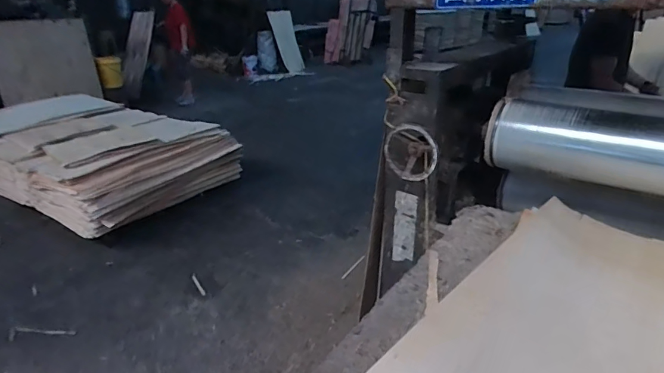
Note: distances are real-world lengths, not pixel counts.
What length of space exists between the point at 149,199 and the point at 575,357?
249.0 centimetres

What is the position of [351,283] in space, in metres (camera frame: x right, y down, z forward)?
(0.104, 0.505, 2.225)

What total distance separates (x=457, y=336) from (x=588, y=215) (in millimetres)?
827

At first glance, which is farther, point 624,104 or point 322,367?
point 624,104

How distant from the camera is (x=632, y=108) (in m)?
1.081

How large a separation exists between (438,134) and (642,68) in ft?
5.524

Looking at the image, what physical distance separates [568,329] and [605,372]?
82 millimetres

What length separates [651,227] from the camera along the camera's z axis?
3.704ft

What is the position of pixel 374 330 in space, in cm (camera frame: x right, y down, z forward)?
(8.6, 29.4, 87.3)

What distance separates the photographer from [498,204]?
1494mm

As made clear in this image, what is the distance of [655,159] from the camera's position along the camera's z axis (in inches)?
41.57

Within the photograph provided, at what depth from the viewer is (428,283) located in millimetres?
1006

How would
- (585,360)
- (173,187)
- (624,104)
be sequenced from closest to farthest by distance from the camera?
1. (585,360)
2. (624,104)
3. (173,187)

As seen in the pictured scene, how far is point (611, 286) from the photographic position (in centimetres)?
88.9

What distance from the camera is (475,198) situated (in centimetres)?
158.3

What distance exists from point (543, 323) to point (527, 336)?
68 mm

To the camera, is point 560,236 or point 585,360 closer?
point 585,360

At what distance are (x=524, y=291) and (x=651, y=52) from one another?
2.034 meters

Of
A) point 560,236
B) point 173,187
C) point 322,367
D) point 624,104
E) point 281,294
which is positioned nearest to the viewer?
point 322,367

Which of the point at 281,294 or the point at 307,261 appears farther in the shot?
the point at 307,261

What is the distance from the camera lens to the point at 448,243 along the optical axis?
3.791 ft

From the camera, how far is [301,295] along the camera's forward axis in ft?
7.103

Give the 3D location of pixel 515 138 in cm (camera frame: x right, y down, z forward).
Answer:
(51.6, -13.5, 119.7)
